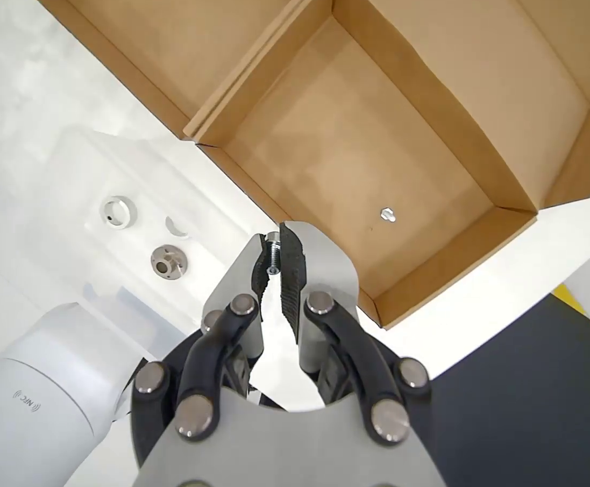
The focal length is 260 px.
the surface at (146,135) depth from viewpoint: 34.5 cm
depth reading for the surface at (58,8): 26.8 cm
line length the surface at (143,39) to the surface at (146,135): 11.7 cm
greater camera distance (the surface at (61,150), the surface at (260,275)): the surface at (61,150)
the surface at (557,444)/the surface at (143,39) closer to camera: the surface at (143,39)
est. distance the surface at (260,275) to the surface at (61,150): 43.9 cm
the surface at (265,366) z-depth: 44.5 cm
